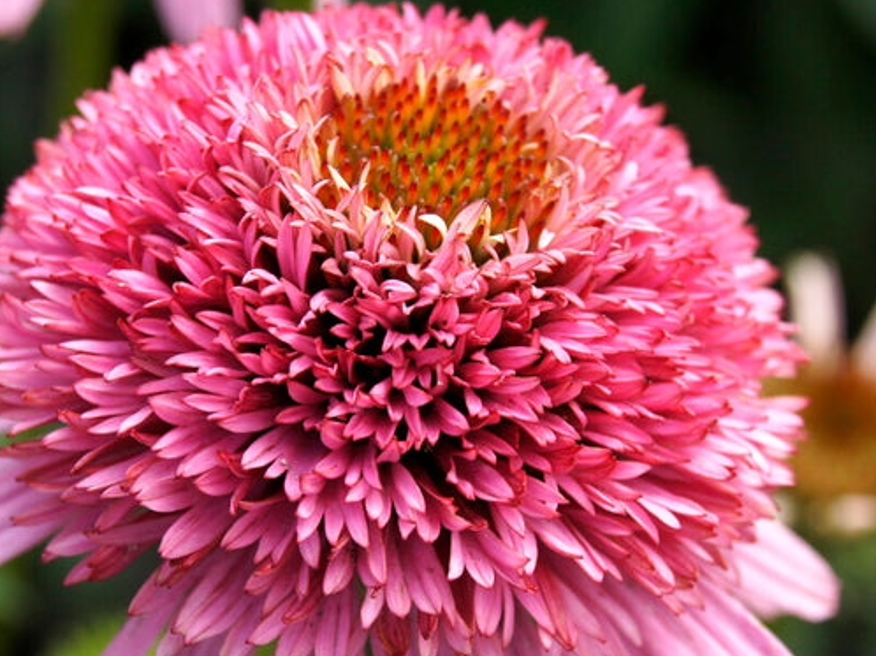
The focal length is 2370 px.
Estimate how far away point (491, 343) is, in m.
0.195
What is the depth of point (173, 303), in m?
0.189
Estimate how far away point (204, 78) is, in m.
0.204
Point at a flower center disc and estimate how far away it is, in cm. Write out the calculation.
Location: (440, 152)
Edge pixels: (326, 120), (547, 182)
Size in the image = sqrt((547 - 326)^2 + (182 - 120)^2) = 230 px
Real size ≈ 2.0 cm
Distance from the camera = focal length * real size / size in the image = 2370 * 2.0 / 230 = 20.6 cm
